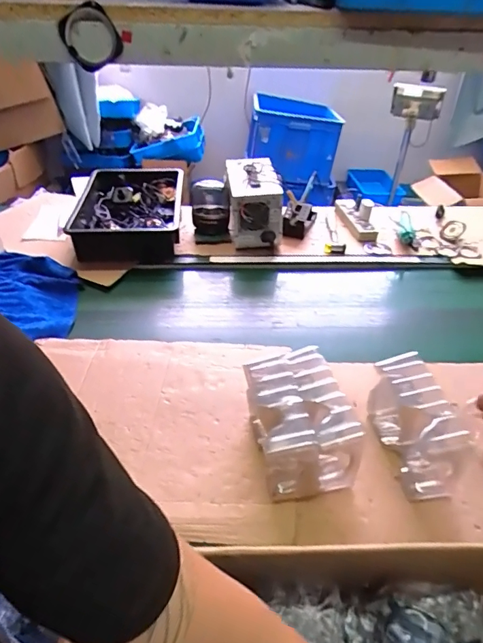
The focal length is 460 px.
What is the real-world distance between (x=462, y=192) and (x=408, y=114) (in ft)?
1.59

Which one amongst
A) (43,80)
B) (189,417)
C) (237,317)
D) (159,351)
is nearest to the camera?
(189,417)

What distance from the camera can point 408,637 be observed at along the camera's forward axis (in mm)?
454

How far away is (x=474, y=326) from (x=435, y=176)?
4.487 ft

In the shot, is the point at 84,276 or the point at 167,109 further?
the point at 167,109

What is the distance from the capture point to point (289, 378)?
655 mm

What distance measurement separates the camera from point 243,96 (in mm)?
1619

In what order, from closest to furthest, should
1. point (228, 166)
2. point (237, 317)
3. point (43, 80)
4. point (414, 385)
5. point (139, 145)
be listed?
point (414, 385) → point (237, 317) → point (228, 166) → point (43, 80) → point (139, 145)

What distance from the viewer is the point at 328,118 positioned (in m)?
1.78

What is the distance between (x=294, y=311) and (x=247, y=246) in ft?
0.77

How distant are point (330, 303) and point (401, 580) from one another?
57.6cm

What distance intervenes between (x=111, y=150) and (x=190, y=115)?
412 mm

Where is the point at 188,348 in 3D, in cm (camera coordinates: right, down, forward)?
(-10.2, 5.1, 87.3)

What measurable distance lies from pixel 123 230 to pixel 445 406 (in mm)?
761

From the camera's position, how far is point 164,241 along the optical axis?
1.07m

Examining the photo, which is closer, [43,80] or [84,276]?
[84,276]

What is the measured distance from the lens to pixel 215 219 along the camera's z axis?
3.710ft

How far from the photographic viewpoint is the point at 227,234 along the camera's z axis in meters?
1.14

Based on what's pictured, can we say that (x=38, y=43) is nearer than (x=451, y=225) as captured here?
Yes

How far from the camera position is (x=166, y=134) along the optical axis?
6.551ft

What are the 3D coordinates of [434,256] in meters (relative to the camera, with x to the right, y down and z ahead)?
(0.473, -0.159, 1.119)

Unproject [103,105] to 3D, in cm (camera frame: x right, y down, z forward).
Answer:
(-56.3, -88.5, 186.3)

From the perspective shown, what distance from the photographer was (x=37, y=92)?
5.619 feet
